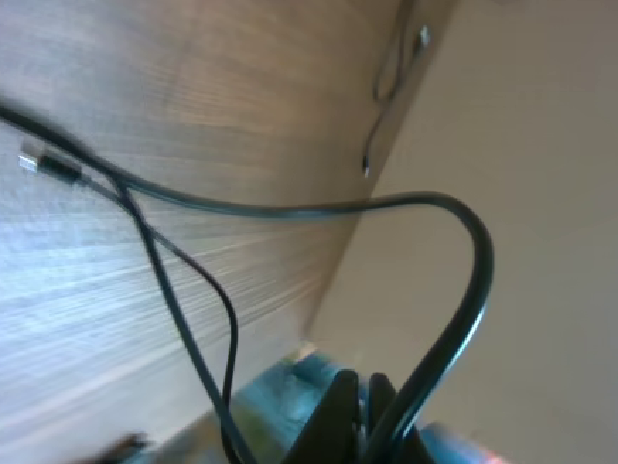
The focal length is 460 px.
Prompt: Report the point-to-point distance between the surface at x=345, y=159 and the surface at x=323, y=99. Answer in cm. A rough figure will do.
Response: 14 centimetres.

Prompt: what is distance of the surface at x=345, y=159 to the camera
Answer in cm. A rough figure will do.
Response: 60 centimetres.

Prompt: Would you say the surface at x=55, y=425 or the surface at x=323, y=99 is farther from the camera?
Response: The surface at x=323, y=99.

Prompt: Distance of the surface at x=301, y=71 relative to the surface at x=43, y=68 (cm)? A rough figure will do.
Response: 22 centimetres.

